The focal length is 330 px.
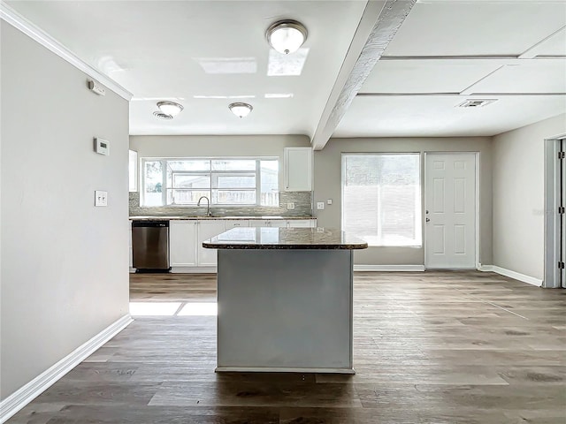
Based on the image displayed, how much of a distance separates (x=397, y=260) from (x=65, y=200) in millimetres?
4855

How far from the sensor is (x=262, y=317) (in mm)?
2184

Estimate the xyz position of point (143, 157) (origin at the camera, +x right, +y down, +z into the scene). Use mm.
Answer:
(-2468, -964, 5855)

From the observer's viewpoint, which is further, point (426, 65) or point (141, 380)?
point (426, 65)

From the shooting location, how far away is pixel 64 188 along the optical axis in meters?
2.24

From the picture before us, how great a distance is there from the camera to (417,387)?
6.57ft

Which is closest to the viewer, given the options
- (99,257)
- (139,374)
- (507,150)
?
(139,374)

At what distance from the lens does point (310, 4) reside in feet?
6.70

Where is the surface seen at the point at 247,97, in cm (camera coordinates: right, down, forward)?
(-41, -130, 376)

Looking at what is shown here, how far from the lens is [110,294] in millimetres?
2844

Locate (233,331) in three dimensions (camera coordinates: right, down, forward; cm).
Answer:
(-33, 79, 219)

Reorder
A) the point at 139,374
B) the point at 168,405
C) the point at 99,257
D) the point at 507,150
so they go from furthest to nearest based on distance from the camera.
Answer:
the point at 507,150 → the point at 99,257 → the point at 139,374 → the point at 168,405

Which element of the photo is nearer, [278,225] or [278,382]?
[278,382]

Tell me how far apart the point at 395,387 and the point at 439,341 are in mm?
878

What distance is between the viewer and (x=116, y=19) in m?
2.19

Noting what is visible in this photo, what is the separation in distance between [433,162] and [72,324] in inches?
216

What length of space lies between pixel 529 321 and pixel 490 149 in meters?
3.43

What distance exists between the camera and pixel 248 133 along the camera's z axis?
568 centimetres

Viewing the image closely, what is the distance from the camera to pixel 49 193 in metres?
2.10

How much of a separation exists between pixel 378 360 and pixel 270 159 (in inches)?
163

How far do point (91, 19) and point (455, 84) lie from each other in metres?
3.11

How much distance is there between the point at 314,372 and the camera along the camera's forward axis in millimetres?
2160

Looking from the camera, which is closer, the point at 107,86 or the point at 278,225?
the point at 107,86
